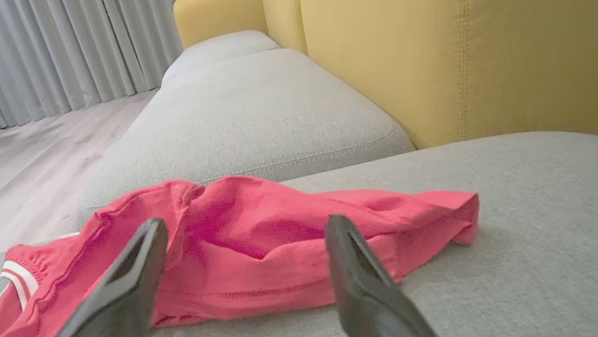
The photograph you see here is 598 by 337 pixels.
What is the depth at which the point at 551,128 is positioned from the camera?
57.6cm

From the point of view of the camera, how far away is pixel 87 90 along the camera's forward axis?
339.6 cm

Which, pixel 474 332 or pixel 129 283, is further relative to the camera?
pixel 474 332

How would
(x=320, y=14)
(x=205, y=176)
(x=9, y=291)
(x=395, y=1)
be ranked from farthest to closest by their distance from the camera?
1. (x=320, y=14)
2. (x=395, y=1)
3. (x=205, y=176)
4. (x=9, y=291)

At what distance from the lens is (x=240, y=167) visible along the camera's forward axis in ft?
1.93

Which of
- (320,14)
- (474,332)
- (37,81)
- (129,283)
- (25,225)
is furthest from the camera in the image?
(37,81)

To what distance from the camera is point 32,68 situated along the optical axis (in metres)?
3.23

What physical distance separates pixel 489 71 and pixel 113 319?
22.49 inches

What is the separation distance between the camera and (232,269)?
0.23 m

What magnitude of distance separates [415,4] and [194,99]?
1.730 feet

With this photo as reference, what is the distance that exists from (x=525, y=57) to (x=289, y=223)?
43.2 centimetres

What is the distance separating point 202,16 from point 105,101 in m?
1.43

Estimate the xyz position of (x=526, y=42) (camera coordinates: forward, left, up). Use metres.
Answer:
(0.529, -0.275, 0.152)

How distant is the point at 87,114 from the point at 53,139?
61.6cm

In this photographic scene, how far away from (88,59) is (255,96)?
3144mm

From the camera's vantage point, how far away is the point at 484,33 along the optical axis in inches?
20.78

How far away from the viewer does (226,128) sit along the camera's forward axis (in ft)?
2.24

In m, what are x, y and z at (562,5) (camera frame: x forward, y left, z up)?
(0.514, -0.307, 0.191)

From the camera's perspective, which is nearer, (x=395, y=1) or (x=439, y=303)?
(x=439, y=303)

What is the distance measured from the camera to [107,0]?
318.1 centimetres

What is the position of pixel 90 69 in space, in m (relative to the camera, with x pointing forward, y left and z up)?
(3.333, 1.850, 0.892)

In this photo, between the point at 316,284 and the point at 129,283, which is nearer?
the point at 129,283

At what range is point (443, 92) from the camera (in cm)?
58.8
